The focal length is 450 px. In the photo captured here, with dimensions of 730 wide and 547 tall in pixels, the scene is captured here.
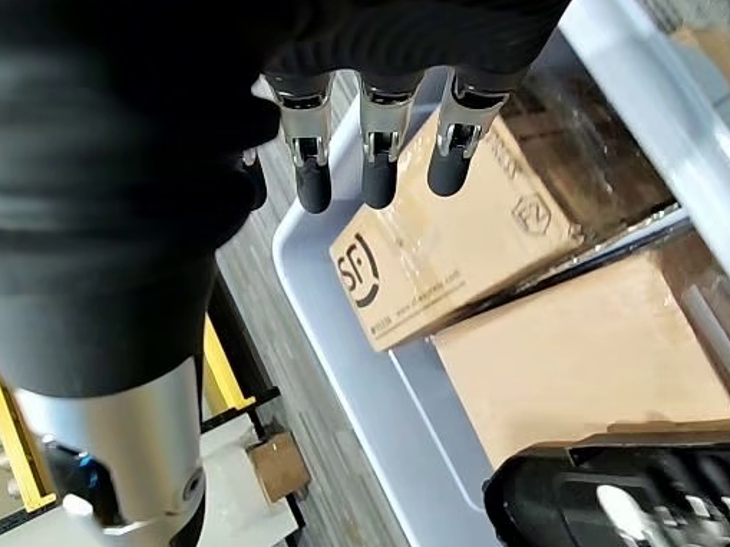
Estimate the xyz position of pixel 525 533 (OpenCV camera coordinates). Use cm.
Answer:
(13.9, 22.5, 39.7)

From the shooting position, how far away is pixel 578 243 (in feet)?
0.958

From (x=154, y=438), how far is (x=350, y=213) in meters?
0.443

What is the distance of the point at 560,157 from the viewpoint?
0.301m

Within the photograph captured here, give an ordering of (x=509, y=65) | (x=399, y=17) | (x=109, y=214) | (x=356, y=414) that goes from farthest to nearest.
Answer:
(x=356, y=414) > (x=509, y=65) > (x=399, y=17) > (x=109, y=214)

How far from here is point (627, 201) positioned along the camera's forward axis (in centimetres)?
31.1

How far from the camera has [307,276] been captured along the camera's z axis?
52.5 centimetres

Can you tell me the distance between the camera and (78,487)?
66 millimetres

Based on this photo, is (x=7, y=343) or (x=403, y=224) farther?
(x=403, y=224)

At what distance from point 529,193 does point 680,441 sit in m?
0.179

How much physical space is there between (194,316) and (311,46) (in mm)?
48

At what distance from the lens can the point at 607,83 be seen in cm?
20.3

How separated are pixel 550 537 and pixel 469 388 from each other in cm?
13.4

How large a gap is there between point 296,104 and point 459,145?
5.5 centimetres

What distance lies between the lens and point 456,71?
115 millimetres

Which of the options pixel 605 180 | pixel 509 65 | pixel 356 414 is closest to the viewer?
pixel 509 65

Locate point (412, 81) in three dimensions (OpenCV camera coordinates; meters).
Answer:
(0.013, -0.051, 0.120)

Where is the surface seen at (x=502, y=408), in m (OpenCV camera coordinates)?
(0.125, 0.123, 0.416)

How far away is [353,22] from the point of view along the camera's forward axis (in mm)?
70

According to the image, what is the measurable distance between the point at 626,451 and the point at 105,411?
339 mm

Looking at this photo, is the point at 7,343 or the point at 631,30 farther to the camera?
the point at 631,30

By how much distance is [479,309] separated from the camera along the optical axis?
0.417m

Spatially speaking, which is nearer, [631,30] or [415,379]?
[631,30]
